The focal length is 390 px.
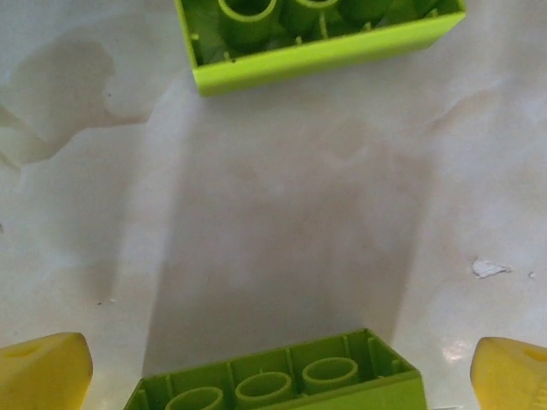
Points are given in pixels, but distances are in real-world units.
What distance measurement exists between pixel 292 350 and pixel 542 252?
0.263 feet

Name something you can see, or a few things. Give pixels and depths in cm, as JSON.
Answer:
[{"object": "lime brick", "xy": [294, 408], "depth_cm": 7.3}]

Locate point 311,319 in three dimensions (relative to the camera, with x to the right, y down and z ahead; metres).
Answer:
(0.010, 0.032, 0.105)

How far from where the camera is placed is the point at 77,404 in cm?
8.9

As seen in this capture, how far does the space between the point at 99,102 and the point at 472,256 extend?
0.11m

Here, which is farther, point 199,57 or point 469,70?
point 469,70

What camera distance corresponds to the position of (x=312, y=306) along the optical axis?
0.345 ft

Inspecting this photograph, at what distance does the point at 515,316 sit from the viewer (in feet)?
0.36

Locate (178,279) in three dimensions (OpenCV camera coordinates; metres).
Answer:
(-0.025, 0.020, 0.102)

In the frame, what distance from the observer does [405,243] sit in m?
0.11

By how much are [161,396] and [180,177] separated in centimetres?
5.6

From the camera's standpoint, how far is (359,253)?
0.11m

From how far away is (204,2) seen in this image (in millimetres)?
102

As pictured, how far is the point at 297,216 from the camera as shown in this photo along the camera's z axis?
0.346 feet

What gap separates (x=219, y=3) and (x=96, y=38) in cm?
3.9

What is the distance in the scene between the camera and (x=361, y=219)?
10.7cm

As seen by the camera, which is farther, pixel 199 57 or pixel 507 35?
pixel 507 35
